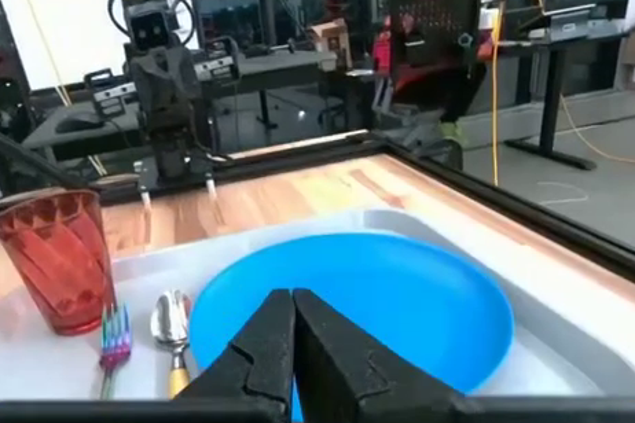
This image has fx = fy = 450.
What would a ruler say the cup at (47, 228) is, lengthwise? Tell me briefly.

It comes to about 13cm.

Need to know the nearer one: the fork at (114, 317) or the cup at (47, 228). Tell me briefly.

Should be the cup.

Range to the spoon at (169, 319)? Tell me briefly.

Depth: 37cm.

